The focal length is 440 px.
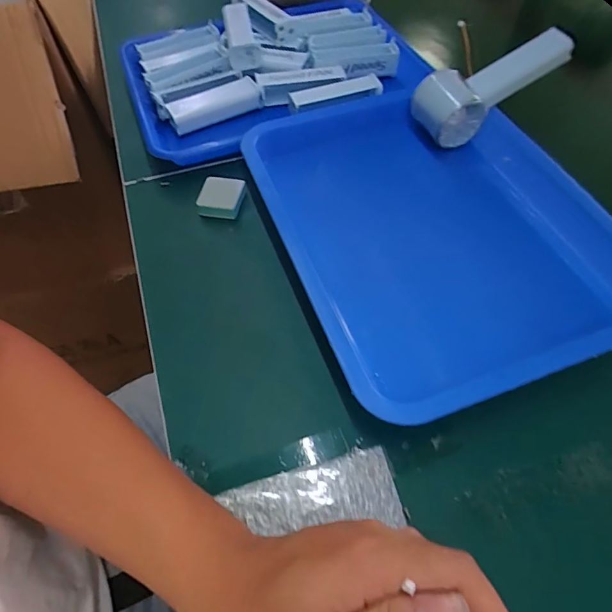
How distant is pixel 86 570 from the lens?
305 mm

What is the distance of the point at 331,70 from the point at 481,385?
0.402 m

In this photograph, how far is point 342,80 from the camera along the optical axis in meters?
0.491

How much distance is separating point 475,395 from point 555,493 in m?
0.079

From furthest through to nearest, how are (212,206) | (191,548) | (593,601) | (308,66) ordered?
(308,66) → (212,206) → (593,601) → (191,548)

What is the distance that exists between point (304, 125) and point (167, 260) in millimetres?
201

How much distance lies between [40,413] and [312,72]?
0.446 metres

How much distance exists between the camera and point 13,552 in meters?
0.264

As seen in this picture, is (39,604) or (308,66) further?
(308,66)

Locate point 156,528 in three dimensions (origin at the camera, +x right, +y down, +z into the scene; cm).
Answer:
(-7.7, 11.5, 22.7)

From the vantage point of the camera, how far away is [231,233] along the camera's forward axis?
0.408 m

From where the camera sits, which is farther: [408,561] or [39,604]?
[39,604]

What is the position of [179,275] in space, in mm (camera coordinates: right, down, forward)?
(-112, -27, 386)

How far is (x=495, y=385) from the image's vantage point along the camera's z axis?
0.287m

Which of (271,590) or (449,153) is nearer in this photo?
(271,590)

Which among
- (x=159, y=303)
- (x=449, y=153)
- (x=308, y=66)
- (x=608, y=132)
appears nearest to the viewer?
(x=159, y=303)

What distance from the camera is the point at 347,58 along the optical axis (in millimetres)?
517

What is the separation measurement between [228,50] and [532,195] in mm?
371

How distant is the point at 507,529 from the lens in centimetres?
27.1

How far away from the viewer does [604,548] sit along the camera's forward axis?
10.42 inches

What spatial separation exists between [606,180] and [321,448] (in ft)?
4.547

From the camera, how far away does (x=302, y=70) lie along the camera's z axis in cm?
50.7

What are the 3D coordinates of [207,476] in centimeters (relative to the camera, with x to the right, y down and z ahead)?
(-6.4, 11.2, 28.7)
